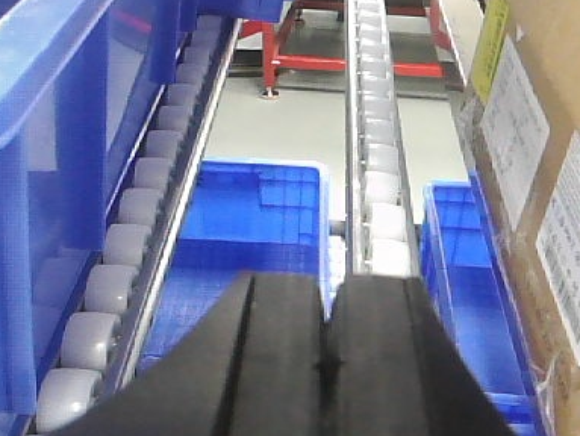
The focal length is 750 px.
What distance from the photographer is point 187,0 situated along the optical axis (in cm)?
55.6

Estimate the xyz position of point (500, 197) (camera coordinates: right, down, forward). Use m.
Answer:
(0.117, -0.011, 0.411)

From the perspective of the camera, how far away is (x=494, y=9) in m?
0.431

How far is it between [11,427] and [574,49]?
0.264 meters

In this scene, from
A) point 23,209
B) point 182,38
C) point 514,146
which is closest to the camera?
point 23,209

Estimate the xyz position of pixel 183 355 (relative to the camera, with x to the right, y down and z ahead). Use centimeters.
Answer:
(-1.3, 1.6, 9.2)

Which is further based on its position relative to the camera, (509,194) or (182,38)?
(182,38)

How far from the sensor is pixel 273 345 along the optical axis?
0.098m

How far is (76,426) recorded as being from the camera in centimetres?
7.4

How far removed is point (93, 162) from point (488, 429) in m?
0.279

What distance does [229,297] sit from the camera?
4.27 inches

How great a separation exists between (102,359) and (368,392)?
0.283 m

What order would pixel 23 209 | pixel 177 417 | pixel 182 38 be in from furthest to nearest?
pixel 182 38
pixel 23 209
pixel 177 417

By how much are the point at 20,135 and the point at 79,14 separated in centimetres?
4.1

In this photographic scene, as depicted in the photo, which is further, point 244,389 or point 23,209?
point 23,209

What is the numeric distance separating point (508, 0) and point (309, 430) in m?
0.352

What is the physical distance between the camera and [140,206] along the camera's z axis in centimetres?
44.2

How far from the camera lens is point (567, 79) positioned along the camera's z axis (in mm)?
289

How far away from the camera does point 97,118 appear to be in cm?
32.4

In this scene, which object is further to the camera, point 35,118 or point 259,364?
point 35,118

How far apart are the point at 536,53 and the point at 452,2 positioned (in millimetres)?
338

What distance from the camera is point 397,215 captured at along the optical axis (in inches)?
17.08

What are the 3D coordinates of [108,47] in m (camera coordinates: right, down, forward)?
(-0.079, -0.074, 0.322)
